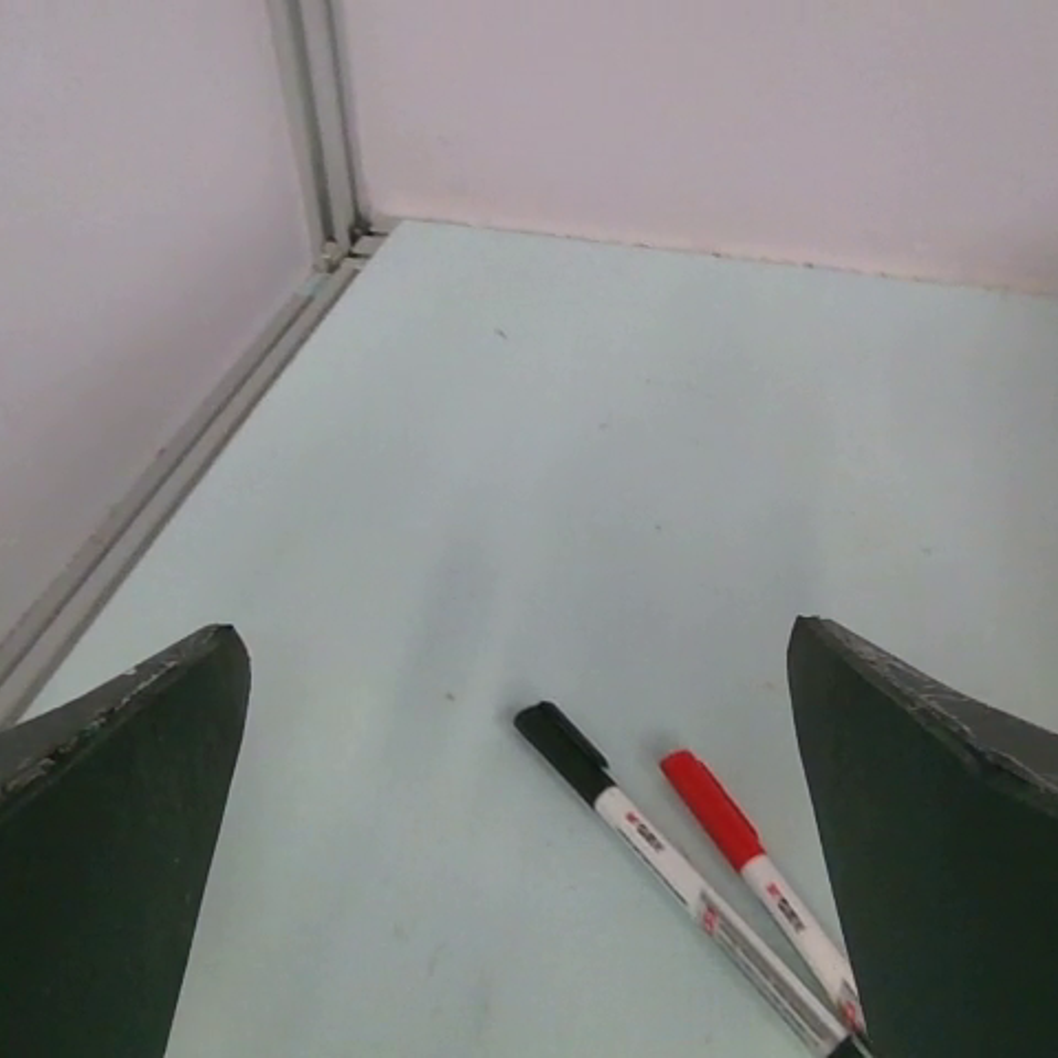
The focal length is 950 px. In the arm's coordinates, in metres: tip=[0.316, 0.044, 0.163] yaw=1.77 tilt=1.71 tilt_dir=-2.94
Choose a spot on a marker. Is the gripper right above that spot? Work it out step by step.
Marker: pixel (543, 726)
Going straight down, the gripper lands at: (536, 1029)
Offset right in the picture ≈ 0.003 m
Offset up in the picture ≈ 0.090 m
Picture right, in the arm's axes = (cos(yaw), sin(yaw)) = (cos(1.77), sin(1.77)) = (-0.198, 0.980)
Picture up, in the arm's axes = (-sin(yaw), cos(yaw)) = (-0.980, -0.198)
Move = offset right · picture right + offset up · picture up = 0.003 · (-0.198, 0.980) + 0.090 · (-0.980, -0.198) = (-0.089, -0.015) m
New position = tip + move = (0.316, 0.044) + (-0.089, -0.015) = (0.227, 0.029) m
Distance to move = √((-0.089)² + (-0.015)²) = 0.090 m
Lined up (within 0.02 m)? 0.090 ≥ 0.02, so no
